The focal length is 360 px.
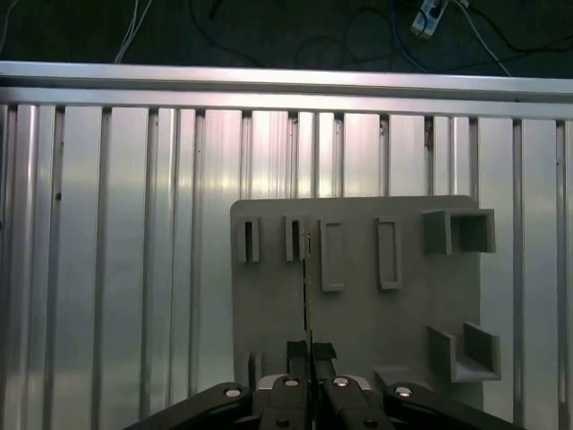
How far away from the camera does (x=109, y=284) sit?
294 mm

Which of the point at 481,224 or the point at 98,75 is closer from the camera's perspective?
the point at 481,224

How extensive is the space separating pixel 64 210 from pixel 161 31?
1067 millimetres

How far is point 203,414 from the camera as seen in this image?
0.301 feet

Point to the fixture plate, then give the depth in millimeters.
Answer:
(358, 304), 293 millimeters

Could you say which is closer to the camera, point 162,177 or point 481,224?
point 481,224

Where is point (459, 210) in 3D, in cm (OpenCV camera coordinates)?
(13.0, -0.8, 26.2)

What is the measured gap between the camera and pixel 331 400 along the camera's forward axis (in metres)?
0.100

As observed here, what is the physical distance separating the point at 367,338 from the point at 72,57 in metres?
1.301

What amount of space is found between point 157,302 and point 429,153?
268 millimetres

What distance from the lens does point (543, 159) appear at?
31.0cm

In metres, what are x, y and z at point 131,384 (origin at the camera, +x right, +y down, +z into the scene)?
(-0.128, 0.136, 0.292)

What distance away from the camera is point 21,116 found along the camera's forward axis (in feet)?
0.979

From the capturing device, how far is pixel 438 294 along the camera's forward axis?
296 mm

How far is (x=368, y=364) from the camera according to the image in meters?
0.292

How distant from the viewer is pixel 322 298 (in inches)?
11.48

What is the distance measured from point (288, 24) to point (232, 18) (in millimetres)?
185

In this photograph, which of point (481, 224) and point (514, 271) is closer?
point (481, 224)

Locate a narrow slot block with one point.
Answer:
(294,239)
